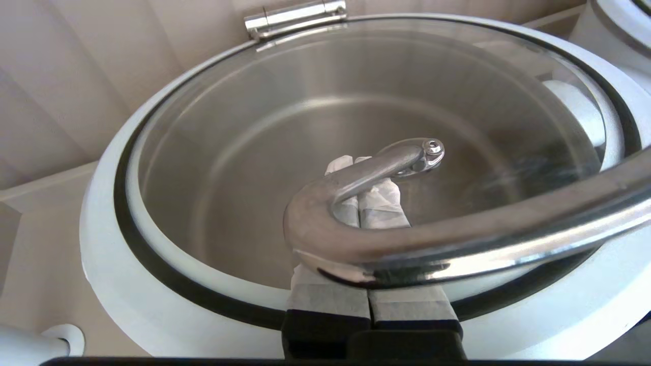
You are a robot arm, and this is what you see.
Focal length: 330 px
<question>Looking at this photo, what's the depth of the point at (558, 26)?
A: 0.457 metres
B: 0.167 metres
C: 0.276 metres</question>
<answer>A</answer>
<question>Looking at this photo, what's the depth of the point at (27, 24)?
A: 0.315 metres
B: 0.180 metres
C: 0.058 metres
D: 0.103 metres</question>
<answer>A</answer>
<question>Looking at this photo, what's the depth of the point at (115, 97)?
A: 0.212 metres
B: 0.390 metres</question>
<answer>B</answer>
<question>Looking at this photo, what's the depth of the point at (138, 60)?
A: 0.369 metres
B: 0.644 metres
C: 0.211 metres</question>
<answer>A</answer>
<question>Looking at this photo, what's the depth of the point at (21, 28)?
A: 0.034 metres
B: 0.072 metres
C: 0.316 metres
D: 0.150 metres</question>
<answer>C</answer>
